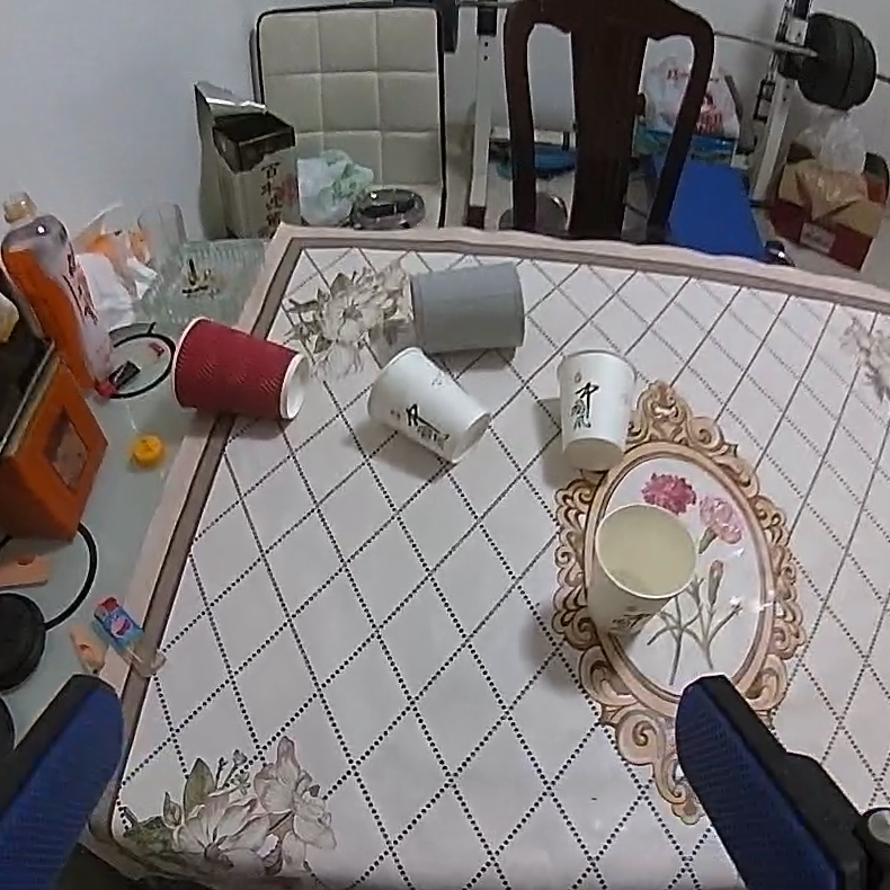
The grey cup at (466,309) width in centimetres? Format: JSON
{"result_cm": 10.3}
Which lies at a shorter distance from the camera: the patterned tablecloth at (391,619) or the grey cup at (466,309)? Format: JSON
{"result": "patterned tablecloth"}
how far is it the red ribbed cup at (237,366) to the orange box at (41,451)
I need it in centimetres. Format: JSON
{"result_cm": 18.7}
If you measured straight from the bottle at (54,277) to the dark wooden chair at (605,100) with a ruler, what would you get in centimetres? Format: JSON
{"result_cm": 108.3}
Checking: how far is the white paper cup at (640,566) from my camera right now in centimetres? Format: JSON
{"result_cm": 44.6}
